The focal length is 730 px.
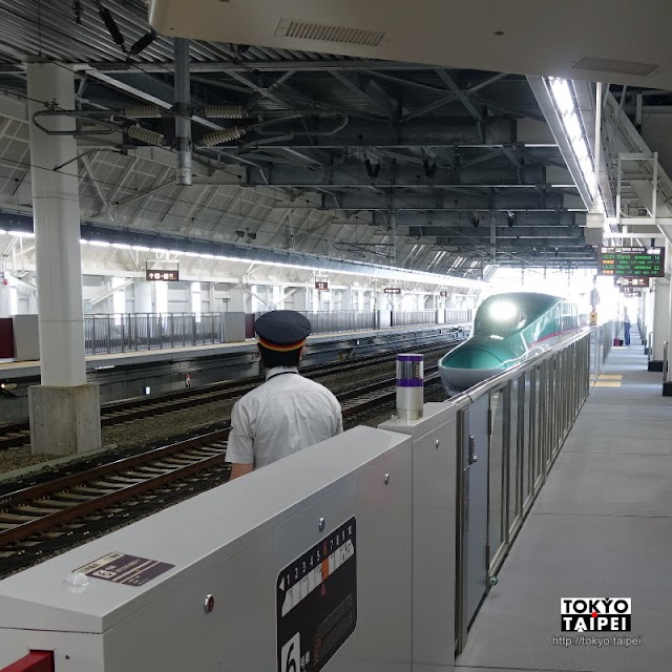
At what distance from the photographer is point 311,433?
3021 mm

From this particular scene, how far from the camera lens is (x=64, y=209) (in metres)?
10.5

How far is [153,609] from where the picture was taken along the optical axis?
1.30 meters

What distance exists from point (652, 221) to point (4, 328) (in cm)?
1353

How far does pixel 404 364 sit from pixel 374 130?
11.7 m

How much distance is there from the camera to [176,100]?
8867 mm

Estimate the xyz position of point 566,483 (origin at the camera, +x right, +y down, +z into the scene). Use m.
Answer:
(2.20, 1.41, 6.98)

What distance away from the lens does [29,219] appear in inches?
607

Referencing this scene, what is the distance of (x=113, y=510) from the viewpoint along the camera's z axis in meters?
7.94

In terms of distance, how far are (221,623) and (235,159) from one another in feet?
61.9

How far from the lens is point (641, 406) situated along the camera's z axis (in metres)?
12.4

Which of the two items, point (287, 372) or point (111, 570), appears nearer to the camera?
point (111, 570)

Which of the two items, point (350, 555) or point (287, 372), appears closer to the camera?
point (350, 555)

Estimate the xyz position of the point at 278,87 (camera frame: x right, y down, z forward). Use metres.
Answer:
(-0.94, -4.08, 12.00)

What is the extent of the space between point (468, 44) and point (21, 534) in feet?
19.5

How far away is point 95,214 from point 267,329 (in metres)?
18.9

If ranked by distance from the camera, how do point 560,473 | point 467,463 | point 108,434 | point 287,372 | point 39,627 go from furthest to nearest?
point 108,434 > point 560,473 > point 467,463 > point 287,372 > point 39,627

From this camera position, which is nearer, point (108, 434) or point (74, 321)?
point (74, 321)

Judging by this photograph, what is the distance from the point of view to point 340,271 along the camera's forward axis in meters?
29.6

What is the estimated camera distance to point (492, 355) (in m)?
13.0

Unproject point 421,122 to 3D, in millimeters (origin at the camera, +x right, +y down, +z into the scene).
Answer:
(1630, -4070, 13922)

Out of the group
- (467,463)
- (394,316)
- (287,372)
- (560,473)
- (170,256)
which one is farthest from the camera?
(394,316)

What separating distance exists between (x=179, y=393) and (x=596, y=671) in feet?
49.0
